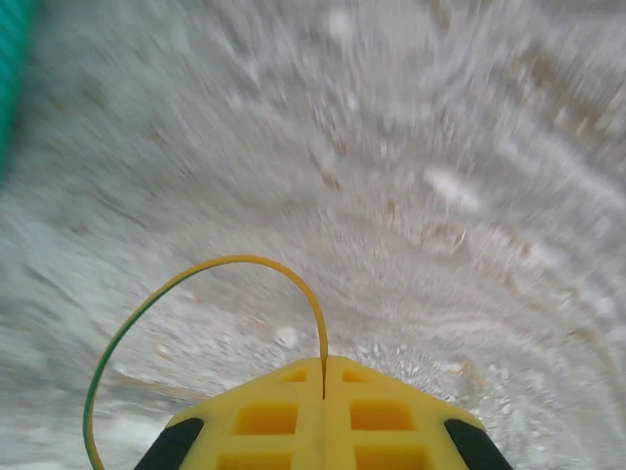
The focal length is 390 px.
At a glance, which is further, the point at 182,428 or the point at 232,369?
the point at 232,369

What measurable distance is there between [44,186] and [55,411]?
4.48 inches

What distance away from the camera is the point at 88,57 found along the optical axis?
20.9 cm

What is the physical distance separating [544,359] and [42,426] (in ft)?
0.819

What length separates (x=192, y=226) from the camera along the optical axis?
0.649 feet

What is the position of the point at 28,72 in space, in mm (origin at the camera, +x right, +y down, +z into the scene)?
(-158, -89, 207)

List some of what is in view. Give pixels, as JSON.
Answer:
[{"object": "green-yellow strand", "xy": [239, 260]}]

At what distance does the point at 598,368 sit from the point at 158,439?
0.214 meters

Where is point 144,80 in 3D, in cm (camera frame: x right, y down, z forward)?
(-9.5, -8.4, 20.8)

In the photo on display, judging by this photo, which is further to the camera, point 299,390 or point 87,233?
point 87,233

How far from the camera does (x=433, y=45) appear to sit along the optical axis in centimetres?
21.2

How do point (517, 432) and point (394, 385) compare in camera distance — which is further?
point (517, 432)

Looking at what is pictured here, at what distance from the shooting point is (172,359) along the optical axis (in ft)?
0.621

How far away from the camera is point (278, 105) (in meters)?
0.207

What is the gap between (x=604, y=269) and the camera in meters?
0.197

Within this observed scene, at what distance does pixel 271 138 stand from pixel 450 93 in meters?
0.101

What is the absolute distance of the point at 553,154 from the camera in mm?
205

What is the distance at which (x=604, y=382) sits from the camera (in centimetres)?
19.0
